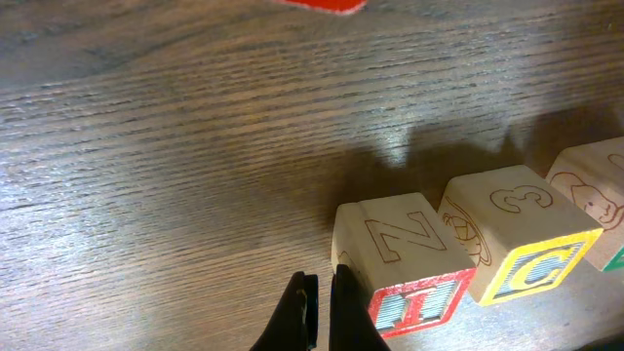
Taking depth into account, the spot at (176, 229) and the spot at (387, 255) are 60 mm apart.
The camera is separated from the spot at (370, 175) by 96 mm.
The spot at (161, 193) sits 83 mm from the camera.
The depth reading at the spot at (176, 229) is 92 mm.
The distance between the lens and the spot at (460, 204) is 99 mm.
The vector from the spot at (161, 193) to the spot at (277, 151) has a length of 32 mm.
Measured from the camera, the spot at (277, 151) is 83 mm away.
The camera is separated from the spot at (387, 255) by 82 mm.
